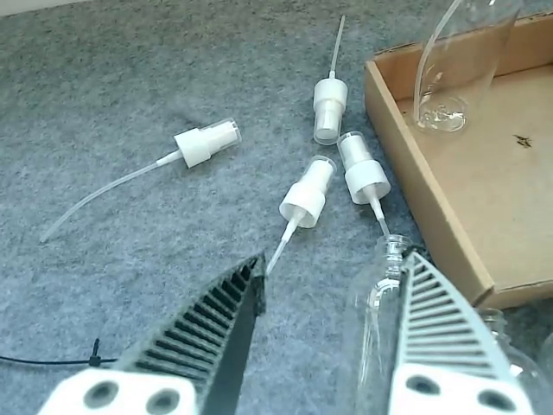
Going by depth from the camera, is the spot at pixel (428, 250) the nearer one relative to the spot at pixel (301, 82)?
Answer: Yes.
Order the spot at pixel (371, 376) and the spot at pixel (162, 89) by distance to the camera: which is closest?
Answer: spot at pixel (371, 376)
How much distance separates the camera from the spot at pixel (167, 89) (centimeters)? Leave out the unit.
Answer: 31.1
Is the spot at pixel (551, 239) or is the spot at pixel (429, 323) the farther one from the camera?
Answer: spot at pixel (551, 239)
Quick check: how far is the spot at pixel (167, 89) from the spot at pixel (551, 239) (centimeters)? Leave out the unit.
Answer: 27.7
